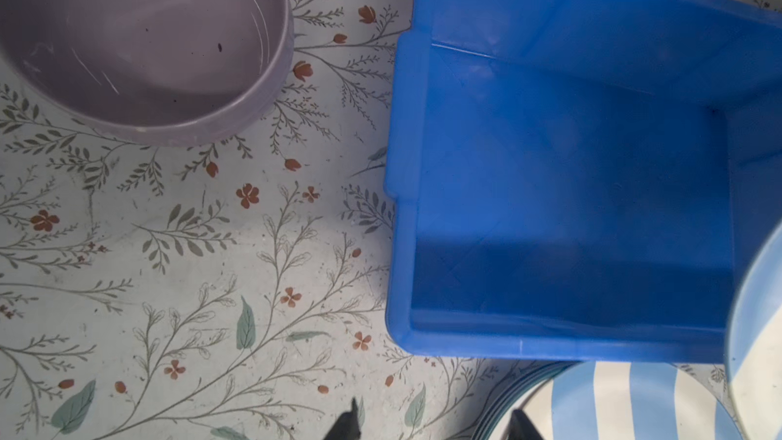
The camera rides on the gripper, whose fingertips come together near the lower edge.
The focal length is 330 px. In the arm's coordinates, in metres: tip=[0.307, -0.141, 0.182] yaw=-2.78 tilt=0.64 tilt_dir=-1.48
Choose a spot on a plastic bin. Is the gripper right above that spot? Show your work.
Plastic bin: at (569, 176)
Going straight down, the gripper lands at: (384, 344)
Gap right in the picture ≈ 0.166 m
Gap up in the picture ≈ 0.135 m
Picture right, in the arm's axes = (cos(yaw), sin(yaw)) = (cos(-2.78), sin(-2.78)) = (-0.935, -0.354)
Picture up, in the arm's axes = (-sin(yaw), cos(yaw)) = (0.354, -0.935)
Move = gap right × picture right + gap up × picture up = 0.166 × (-0.935, -0.354) + 0.135 × (0.354, -0.935) = (-0.107, -0.185) m
New position = tip + move = (0.307, -0.141) + (-0.107, -0.185) = (0.200, -0.326) m
Distance to move = √((-0.107)² + (-0.185)²) = 0.214 m
Lined up (within 0.02 m)? 0.214 ≥ 0.02, so no
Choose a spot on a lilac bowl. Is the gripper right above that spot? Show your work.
Lilac bowl: at (137, 39)
Going straight down, the gripper lands at: (384, 344)
Gap right in the picture ≈ -0.188 m
Gap up in the picture ≈ 0.214 m
Picture right, in the arm's axes = (cos(yaw), sin(yaw)) = (cos(-2.78), sin(-2.78)) = (-0.935, -0.354)
Picture up, in the arm's axes = (-sin(yaw), cos(yaw)) = (0.354, -0.935)
Move = gap right × picture right + gap up × picture up = -0.188 × (-0.935, -0.354) + 0.214 × (0.354, -0.935) = (0.252, -0.134) m
New position = tip + move = (0.307, -0.141) + (0.252, -0.134) = (0.559, -0.275) m
Distance to move = √(0.252² + (-0.134)²) = 0.285 m
Lined up (within 0.02 m)? 0.285 ≥ 0.02, so no
